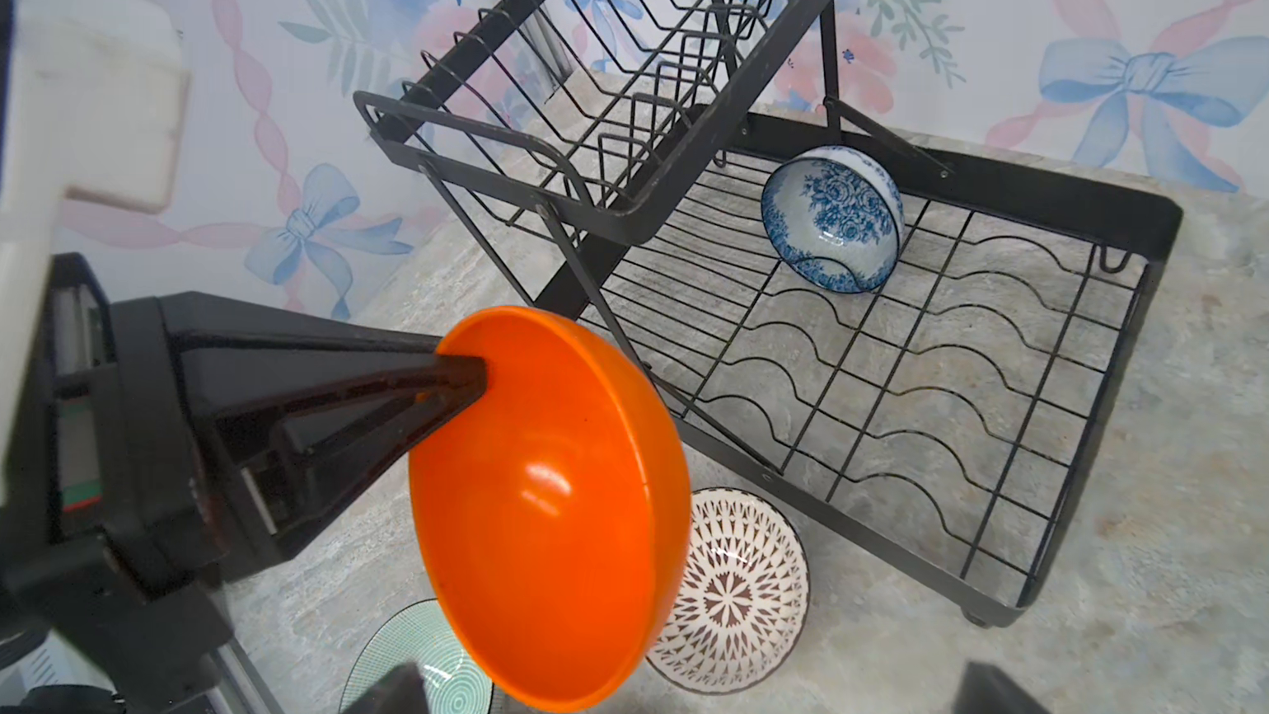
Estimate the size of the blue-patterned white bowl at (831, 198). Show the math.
Actual size ≈ 11.6 cm
Opposite edges: (802, 154), (873, 288)
Size in pixels = √((873 − 802)² + (288 − 154)²) = 152 px
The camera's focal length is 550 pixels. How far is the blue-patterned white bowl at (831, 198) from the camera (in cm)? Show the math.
Distance = focal length × actual size / size in pixels = 550 × 11.6 / 152 = 42.0 cm
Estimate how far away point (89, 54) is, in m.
0.089
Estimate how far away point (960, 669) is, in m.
0.332
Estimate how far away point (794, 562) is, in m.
0.344
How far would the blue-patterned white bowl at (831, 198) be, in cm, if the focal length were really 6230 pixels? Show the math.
Distance = focal length × actual size / size in pixels = 6230 × 11.6 / 152 = 475.4 cm
